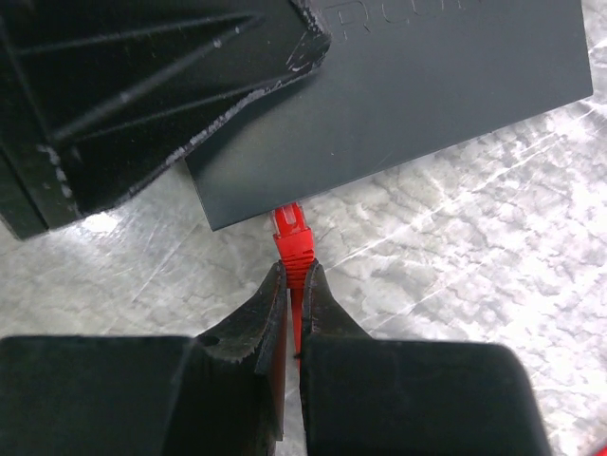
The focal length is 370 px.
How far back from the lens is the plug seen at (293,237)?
~0.132 meters.
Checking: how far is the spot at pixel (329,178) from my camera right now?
~0.125 meters.
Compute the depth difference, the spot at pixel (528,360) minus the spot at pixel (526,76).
~0.054 meters.
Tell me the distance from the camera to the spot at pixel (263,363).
~0.064 meters.
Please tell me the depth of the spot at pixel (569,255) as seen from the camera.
~0.189 meters.
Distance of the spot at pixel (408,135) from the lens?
~0.130 meters.
